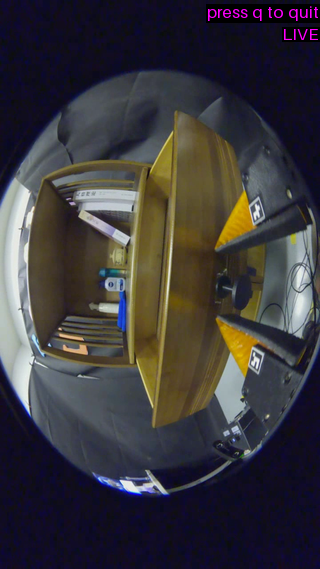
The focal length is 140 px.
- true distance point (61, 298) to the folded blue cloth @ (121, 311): 36.2 cm
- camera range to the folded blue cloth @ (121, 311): 52.3 cm
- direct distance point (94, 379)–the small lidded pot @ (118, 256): 104.3 cm
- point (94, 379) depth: 81.8 cm
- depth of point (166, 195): 40.4 cm
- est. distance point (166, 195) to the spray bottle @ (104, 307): 53.9 cm
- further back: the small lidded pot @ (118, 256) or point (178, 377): the small lidded pot @ (118, 256)
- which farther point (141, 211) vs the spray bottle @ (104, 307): the spray bottle @ (104, 307)
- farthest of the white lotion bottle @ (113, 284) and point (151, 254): the white lotion bottle @ (113, 284)
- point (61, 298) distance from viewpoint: 50.1 cm
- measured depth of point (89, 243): 57.0 cm
